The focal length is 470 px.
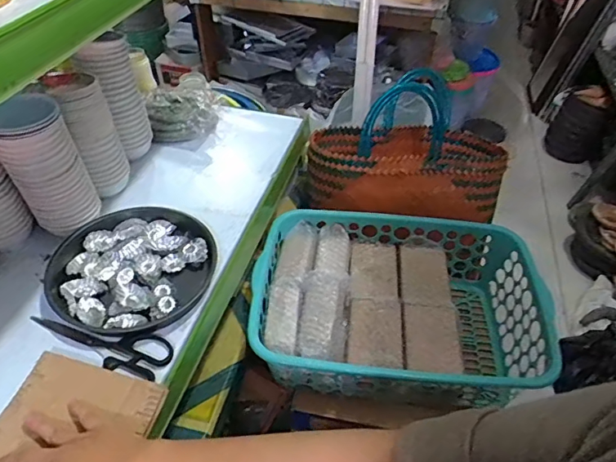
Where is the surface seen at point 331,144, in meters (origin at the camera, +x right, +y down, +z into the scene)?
(0.051, -0.192, 1.043)

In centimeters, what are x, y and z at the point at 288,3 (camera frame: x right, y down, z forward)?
(-9.2, -109.0, 226.7)

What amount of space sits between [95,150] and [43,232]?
14.4 centimetres

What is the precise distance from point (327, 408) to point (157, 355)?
30.8 cm

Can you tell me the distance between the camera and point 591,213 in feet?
6.888

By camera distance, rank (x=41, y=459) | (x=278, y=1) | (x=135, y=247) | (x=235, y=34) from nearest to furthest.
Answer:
(x=41, y=459) → (x=135, y=247) → (x=278, y=1) → (x=235, y=34)

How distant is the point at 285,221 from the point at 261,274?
125 mm

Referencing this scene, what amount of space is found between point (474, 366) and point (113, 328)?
1.928ft

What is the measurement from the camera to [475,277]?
3.029 feet

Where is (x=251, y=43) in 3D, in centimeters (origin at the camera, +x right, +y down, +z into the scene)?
(-30.2, -99.8, 251.9)

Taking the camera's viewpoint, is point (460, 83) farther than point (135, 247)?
Yes

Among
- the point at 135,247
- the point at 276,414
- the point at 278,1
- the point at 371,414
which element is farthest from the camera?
the point at 278,1

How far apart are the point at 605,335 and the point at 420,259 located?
106.6 centimetres

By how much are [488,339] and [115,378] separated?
24.74 inches

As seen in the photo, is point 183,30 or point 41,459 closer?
point 41,459

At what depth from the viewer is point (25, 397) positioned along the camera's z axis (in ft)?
1.702

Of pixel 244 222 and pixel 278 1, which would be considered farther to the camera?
pixel 278 1

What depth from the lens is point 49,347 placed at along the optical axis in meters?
0.577

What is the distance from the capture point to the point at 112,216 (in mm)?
698

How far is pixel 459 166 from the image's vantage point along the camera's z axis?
0.901 m

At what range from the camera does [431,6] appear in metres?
2.075

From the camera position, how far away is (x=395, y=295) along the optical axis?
807 millimetres

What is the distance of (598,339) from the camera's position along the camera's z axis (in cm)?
154.9
